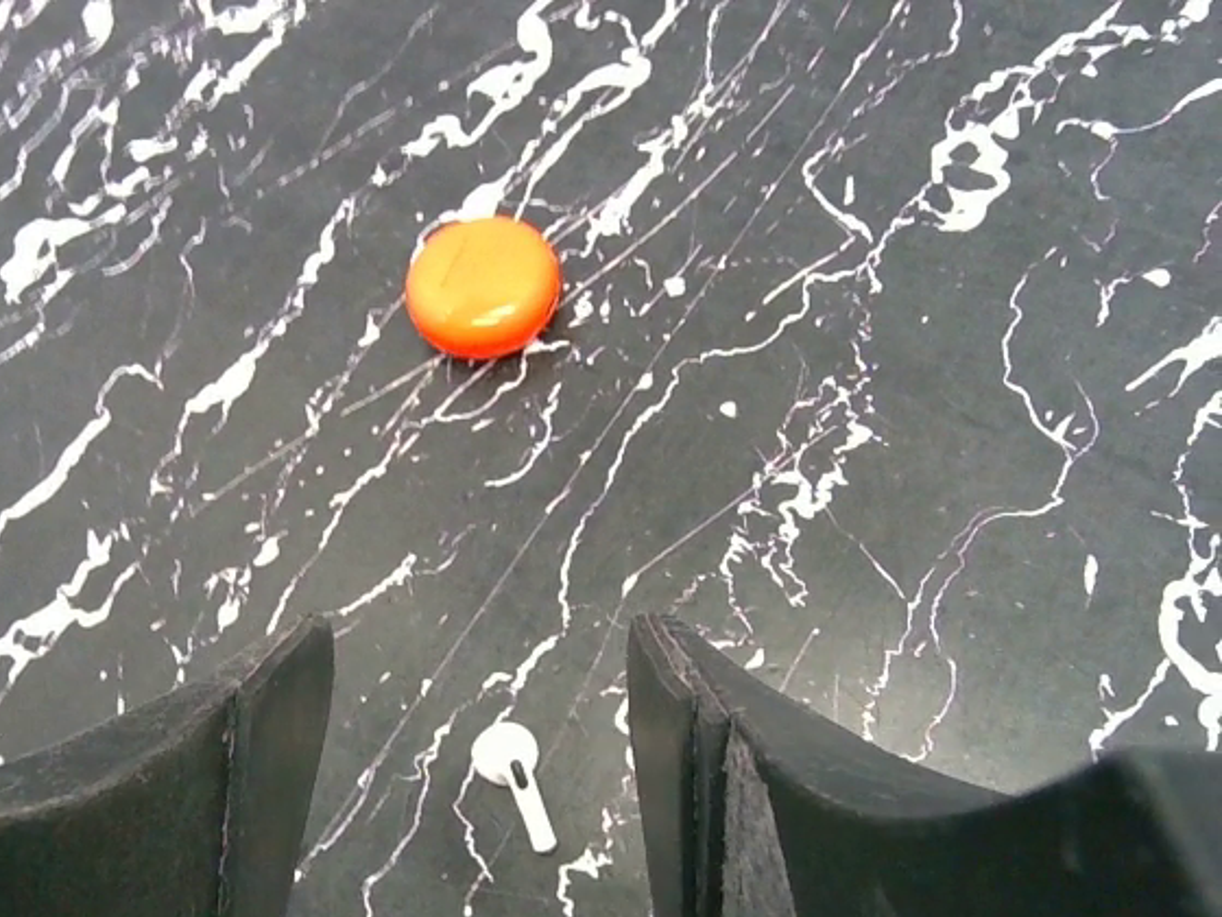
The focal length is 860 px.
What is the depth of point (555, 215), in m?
0.296
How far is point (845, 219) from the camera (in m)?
0.271
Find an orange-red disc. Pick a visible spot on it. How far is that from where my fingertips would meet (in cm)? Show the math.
Where the fingertips would meet: pixel (478, 629), depth ~ 14.9 cm
Orange-red disc: pixel (487, 274), depth ~ 26.6 cm
Ahead = object depth - fingertip depth = 26.6 - 14.9 = 11.7 cm
Right of the fingertips ~ -0.4 cm
Down from the fingertips ~ -9.7 cm
Distance = sqrt(ahead**2 + right**2 + down**2) = sqrt(11.7**2 + (-0.4)**2 + (-9.7)**2) = 15.2 cm
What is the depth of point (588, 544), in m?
0.245
